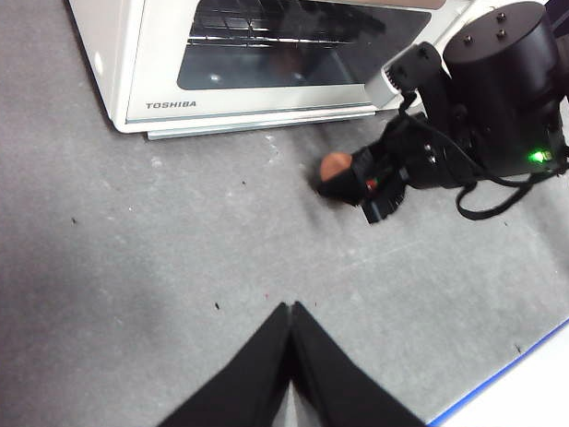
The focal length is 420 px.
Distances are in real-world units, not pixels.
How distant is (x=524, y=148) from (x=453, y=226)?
216 millimetres

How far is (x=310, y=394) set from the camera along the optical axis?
0.08 meters

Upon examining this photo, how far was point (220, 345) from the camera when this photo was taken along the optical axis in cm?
31.5

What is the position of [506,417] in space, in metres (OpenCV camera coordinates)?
(0.206, 0.189, 0.387)

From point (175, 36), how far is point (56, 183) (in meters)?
0.15

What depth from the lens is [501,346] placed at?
1.401 ft

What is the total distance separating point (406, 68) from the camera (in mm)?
300

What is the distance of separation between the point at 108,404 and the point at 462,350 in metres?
0.31

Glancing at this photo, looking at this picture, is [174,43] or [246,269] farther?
[246,269]

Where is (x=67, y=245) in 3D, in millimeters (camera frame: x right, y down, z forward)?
(-155, 23, 304)

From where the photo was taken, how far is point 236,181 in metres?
0.39

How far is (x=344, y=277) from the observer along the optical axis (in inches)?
15.33

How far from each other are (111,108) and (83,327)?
0.16 meters

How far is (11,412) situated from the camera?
9.74 inches

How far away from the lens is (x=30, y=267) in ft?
0.94

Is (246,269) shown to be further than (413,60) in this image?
Yes

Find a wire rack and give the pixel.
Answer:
(266, 29)

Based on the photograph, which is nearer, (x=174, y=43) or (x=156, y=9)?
(x=156, y=9)
